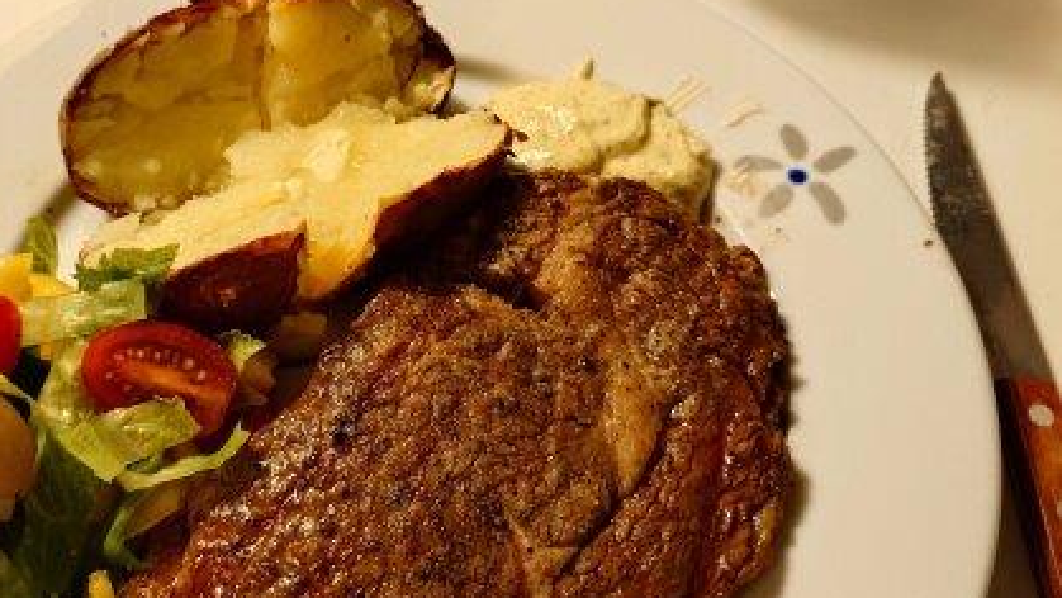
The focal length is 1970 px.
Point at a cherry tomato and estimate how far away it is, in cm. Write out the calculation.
Position in the image: (160, 371)
Edges: (84, 353), (236, 386)
Size in the image = √((236 - 84)² + (386 - 353)²) = 156 px
Real size ≈ 3.5 cm
Depth = focal length · real size / size in the image = 1970 · 3.5 / 156 = 44.2 cm
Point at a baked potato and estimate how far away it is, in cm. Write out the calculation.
Position in the image: (307, 211)
Edges: (79, 262), (510, 135)
Size in the image = √((510 - 79)² + (262 - 135)²) = 449 px
Real size ≈ 10.6 cm
Depth = focal length · real size / size in the image = 1970 · 10.6 / 449 = 46.5 cm
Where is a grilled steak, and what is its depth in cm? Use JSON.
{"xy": [490, 480], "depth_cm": 42.9}
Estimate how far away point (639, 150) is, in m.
0.50
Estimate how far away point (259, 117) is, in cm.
50.7
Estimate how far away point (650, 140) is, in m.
0.50
